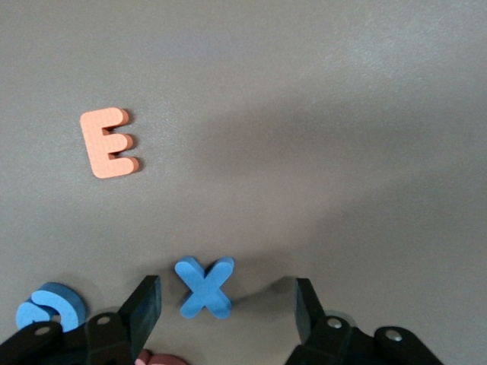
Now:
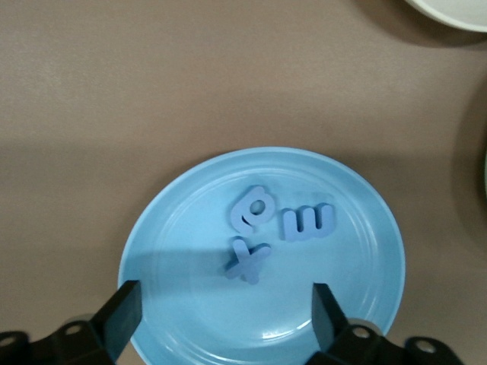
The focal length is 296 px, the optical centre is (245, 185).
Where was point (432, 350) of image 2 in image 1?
on the gripper
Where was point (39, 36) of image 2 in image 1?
out of view
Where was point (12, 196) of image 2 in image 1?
out of view
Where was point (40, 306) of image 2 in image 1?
out of view
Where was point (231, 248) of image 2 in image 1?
out of view
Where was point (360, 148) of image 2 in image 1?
out of view
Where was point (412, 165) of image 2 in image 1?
out of view
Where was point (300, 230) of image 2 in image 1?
out of view
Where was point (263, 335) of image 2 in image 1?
out of view
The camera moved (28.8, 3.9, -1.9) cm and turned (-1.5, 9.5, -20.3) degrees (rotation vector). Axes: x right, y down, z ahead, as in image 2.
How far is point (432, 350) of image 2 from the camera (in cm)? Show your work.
In image 1: it moves with the camera, so can't triangulate
Depth ≈ 9.3 cm
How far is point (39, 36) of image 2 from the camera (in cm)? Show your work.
In image 1: out of view, so can't triangulate
Depth ≈ 17.7 cm
